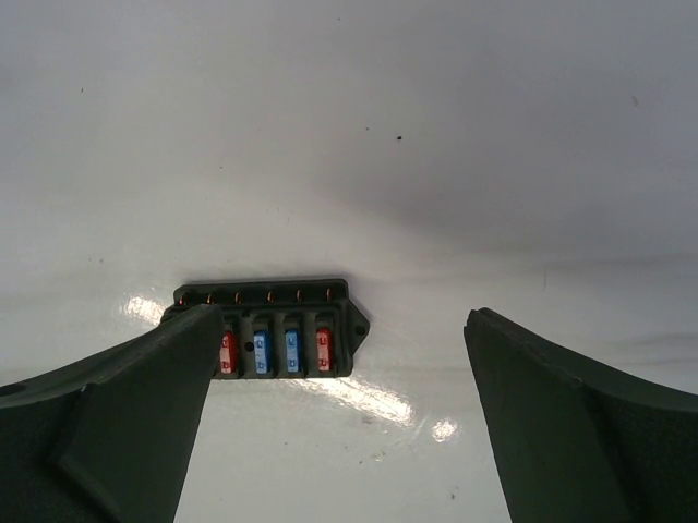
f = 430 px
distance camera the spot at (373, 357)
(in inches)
9.3
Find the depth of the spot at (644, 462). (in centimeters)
6.1
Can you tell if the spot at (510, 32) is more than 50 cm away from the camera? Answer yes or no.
No.
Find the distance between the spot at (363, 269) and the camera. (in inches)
8.9
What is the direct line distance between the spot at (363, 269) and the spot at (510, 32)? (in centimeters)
13.4
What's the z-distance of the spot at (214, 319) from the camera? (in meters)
0.143
